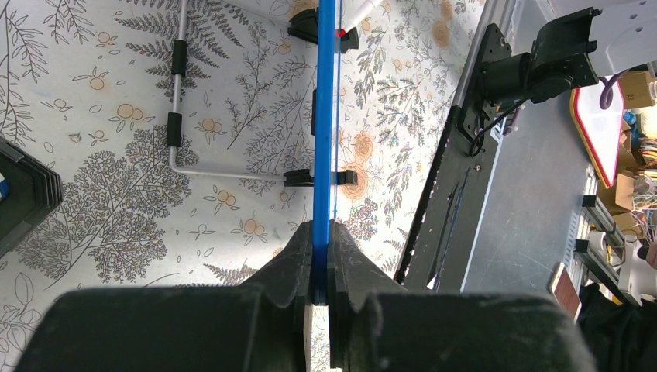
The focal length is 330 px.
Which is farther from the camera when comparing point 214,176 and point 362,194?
point 362,194

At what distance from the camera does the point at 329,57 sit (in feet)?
0.365

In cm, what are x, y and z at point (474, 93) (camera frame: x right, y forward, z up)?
(21.3, 48.8, 14.2)

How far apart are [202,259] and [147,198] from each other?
65 millimetres

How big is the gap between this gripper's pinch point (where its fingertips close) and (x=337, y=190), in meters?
0.207

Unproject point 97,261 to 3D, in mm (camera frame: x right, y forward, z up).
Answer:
(-164, 232, -51)

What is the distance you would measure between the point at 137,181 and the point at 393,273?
0.954 ft

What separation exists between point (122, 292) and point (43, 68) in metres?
0.261

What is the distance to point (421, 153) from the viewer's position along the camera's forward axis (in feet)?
1.431

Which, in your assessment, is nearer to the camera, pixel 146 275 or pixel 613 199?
pixel 146 275

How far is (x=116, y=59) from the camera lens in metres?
0.239

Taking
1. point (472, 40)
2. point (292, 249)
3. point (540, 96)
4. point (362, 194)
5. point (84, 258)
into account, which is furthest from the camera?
point (472, 40)

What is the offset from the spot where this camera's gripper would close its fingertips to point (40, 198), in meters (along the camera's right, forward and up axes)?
(-0.153, 0.027, 0.014)

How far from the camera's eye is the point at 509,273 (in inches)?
22.17

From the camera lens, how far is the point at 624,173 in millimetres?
2525

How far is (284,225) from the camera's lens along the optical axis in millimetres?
318

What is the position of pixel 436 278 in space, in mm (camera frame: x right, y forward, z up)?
(144, 448, -120)

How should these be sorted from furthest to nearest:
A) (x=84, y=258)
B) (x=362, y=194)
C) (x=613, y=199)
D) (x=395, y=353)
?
(x=613, y=199) > (x=362, y=194) > (x=84, y=258) > (x=395, y=353)

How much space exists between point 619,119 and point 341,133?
0.942 m

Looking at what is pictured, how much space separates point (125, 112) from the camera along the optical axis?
24.3cm

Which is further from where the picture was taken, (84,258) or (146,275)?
(146,275)

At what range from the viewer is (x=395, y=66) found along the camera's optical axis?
0.408 m

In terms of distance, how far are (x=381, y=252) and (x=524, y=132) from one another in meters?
0.395

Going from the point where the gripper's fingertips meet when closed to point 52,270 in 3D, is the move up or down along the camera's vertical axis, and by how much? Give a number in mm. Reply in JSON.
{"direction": "down", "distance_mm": 35}

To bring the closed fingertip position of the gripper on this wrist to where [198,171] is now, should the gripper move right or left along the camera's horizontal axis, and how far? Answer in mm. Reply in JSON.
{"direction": "left", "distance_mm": 105}

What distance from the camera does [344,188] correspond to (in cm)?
36.0

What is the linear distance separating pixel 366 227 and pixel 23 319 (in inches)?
11.56
